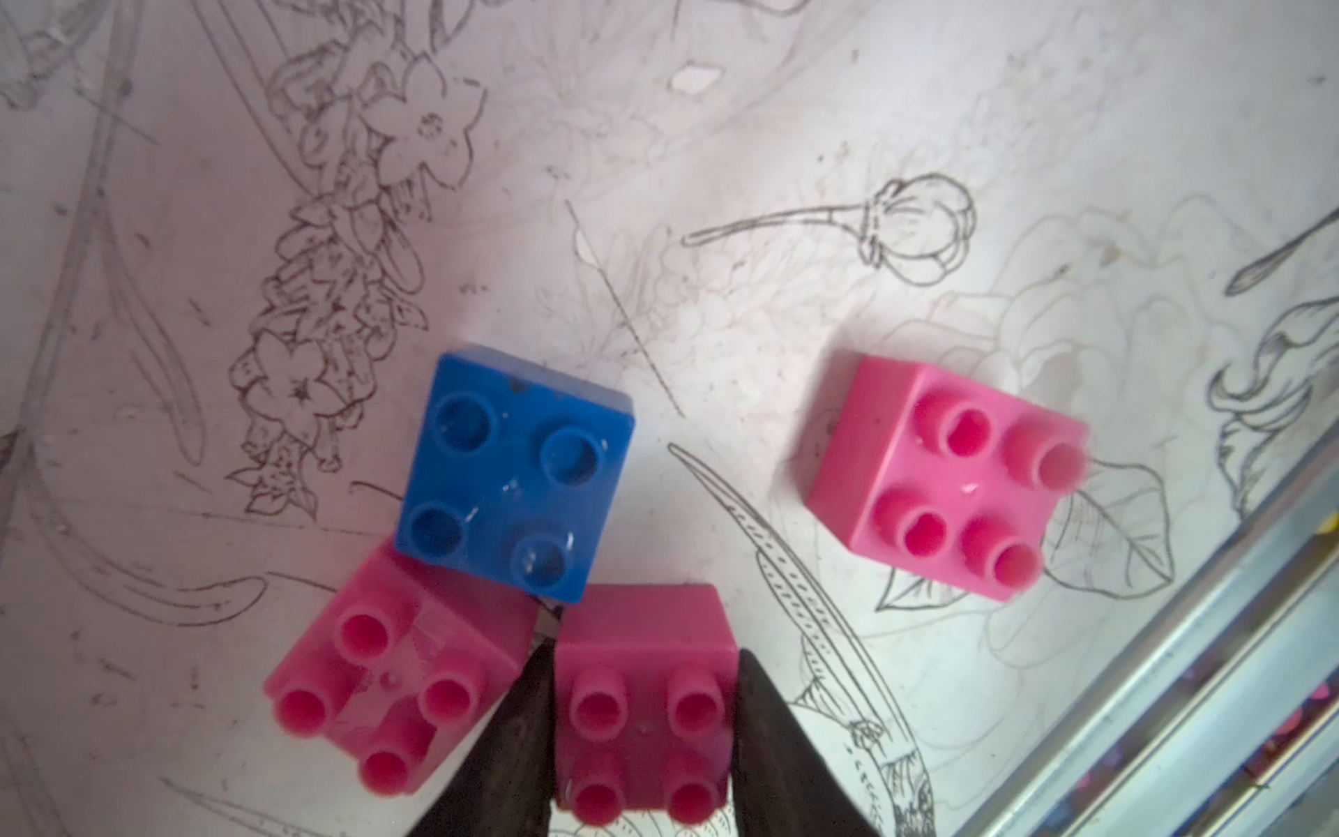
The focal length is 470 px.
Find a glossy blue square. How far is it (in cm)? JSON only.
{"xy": [527, 434], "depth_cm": 7.3}
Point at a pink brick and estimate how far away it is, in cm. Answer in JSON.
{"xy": [950, 466], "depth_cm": 7.7}
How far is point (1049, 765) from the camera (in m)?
0.111
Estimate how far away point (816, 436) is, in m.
0.095
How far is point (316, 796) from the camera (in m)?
0.104
